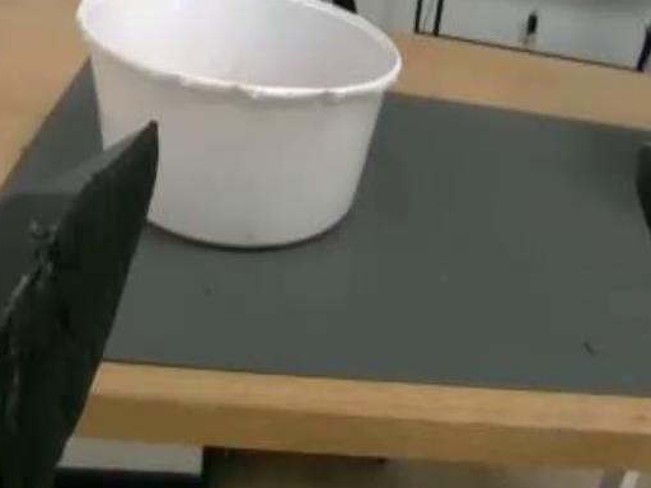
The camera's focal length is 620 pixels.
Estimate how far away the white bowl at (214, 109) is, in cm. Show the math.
Real size ≈ 17.9 cm
Opposite edges: (96, 87), (371, 139)
Size in pixels = √((371 - 96)² + (139 - 87)²) = 280 px
Depth = focal length × real size / size in pixels = 620 × 17.9 / 280 = 39.6 cm
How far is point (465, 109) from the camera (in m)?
0.69
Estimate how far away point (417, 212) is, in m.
0.48
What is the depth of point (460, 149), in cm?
60.2
